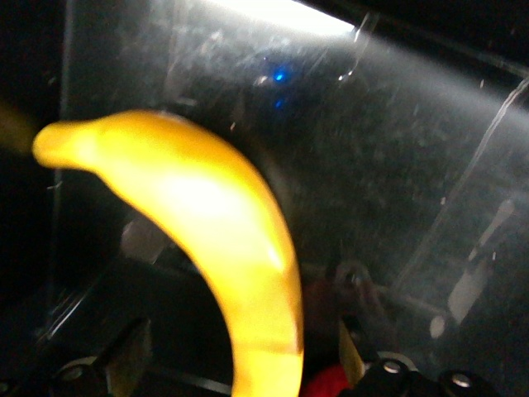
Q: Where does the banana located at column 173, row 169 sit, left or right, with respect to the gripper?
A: left
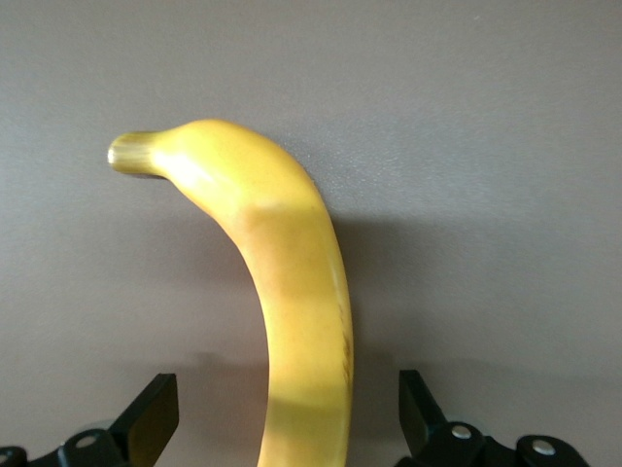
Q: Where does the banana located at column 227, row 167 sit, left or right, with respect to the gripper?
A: left
